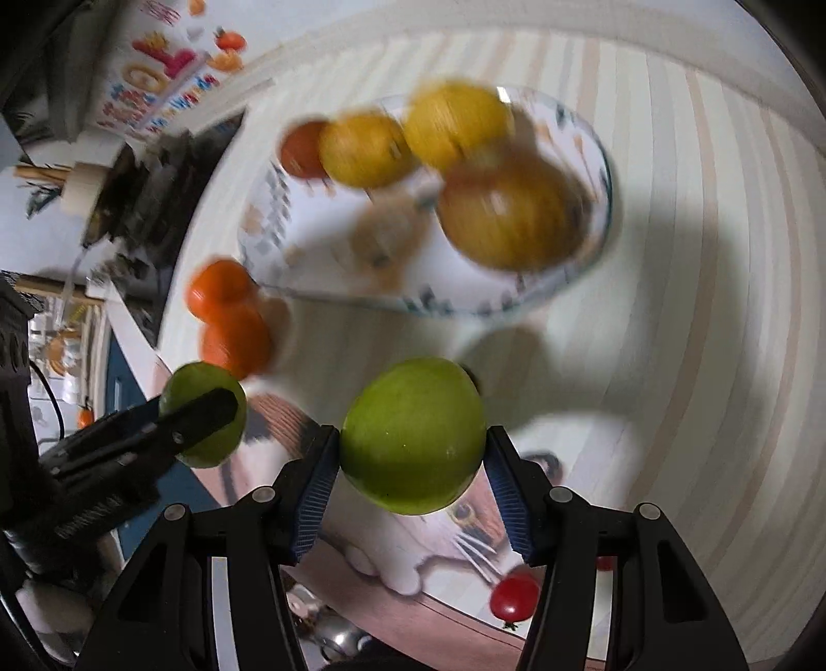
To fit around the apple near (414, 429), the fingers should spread 5.3cm.
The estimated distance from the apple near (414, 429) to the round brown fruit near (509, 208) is 8.7cm.
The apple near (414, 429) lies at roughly 9.3cm from the camera.
